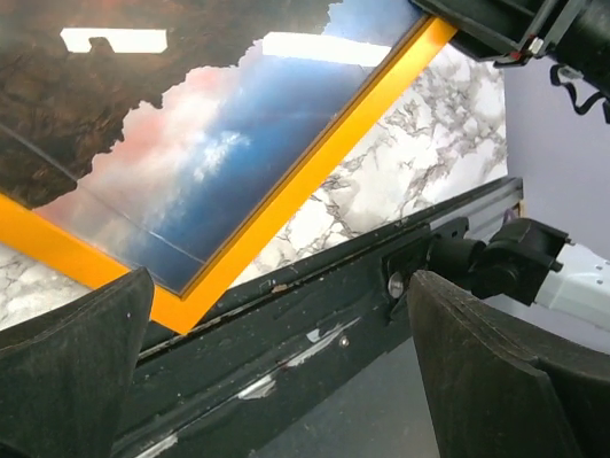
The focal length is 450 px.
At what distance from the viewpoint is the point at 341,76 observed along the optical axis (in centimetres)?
29.9

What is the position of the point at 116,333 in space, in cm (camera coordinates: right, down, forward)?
(-5.0, 2.7, 11.7)

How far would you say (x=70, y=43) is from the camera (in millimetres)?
217

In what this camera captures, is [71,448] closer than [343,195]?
Yes

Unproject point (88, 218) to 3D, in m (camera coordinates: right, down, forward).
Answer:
(-0.124, -0.006, 0.255)

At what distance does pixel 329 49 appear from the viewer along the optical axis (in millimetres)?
289

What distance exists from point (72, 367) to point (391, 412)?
19.92 inches

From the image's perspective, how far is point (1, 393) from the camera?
0.07 m

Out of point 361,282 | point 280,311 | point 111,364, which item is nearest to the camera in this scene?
point 111,364

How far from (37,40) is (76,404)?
0.617 ft

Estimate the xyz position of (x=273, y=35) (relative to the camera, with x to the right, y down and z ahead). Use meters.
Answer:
(-0.019, -0.116, 0.268)

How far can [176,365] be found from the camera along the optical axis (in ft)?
1.09

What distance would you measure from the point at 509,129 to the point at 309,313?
1.745 feet

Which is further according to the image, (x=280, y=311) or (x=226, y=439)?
(x=280, y=311)

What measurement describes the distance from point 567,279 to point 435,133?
234 millimetres

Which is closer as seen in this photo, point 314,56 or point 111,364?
point 111,364

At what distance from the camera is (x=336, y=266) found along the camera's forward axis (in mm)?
456

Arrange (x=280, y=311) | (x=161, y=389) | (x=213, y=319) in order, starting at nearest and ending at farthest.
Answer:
(x=161, y=389) < (x=213, y=319) < (x=280, y=311)

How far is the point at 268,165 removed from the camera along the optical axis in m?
0.30

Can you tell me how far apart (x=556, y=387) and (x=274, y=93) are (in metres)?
0.25

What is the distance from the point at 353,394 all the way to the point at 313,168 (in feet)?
0.93

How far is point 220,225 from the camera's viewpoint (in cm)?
29.8

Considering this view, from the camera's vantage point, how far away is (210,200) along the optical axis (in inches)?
11.38
